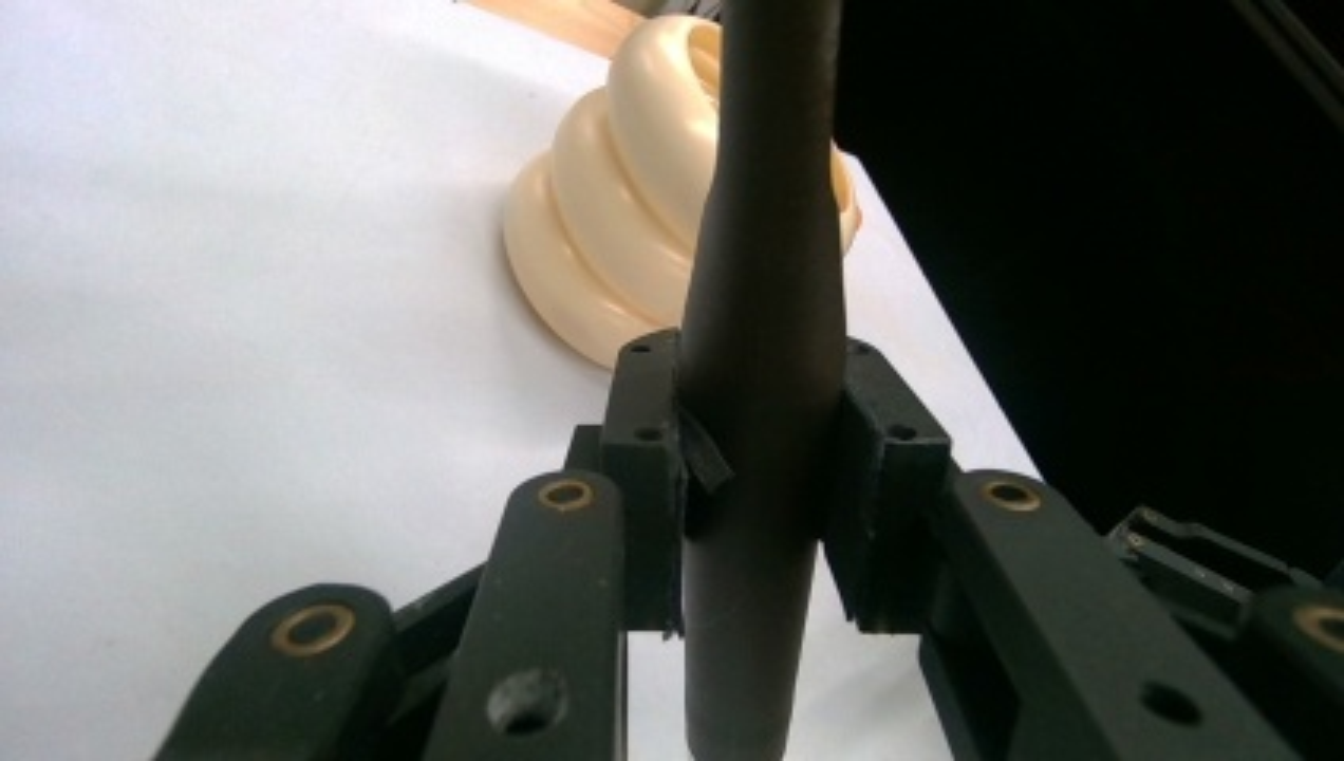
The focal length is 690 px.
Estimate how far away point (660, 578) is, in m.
0.082
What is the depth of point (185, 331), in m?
0.171
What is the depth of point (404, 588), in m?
0.176
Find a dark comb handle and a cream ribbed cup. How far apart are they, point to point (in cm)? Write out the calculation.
Dark comb handle: pixel (759, 299), depth ≈ 8.2 cm
Cream ribbed cup: pixel (591, 217), depth ≈ 21.9 cm
Offset in the image plane ≈ 5.6 cm
Depth offset = 21.9 - 8.2 = 13.7 cm
Total distance = √(offset in the image plane² + depth offset²) = √(5.6² + 13.7²) = 14.8 cm
